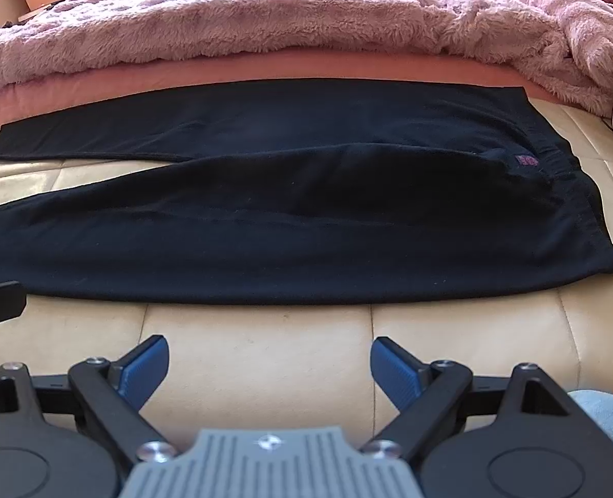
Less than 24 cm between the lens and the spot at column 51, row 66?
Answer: No
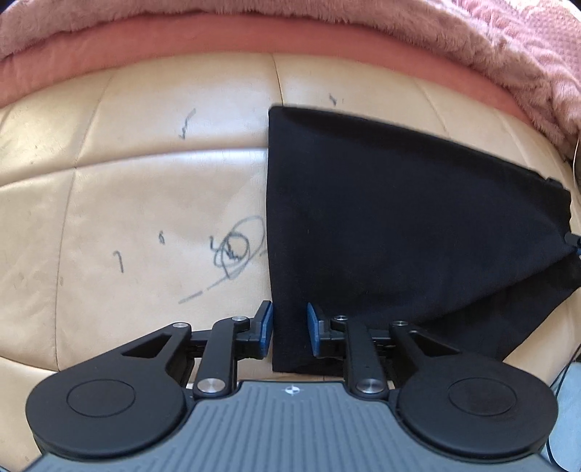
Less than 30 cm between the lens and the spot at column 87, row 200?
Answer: Yes
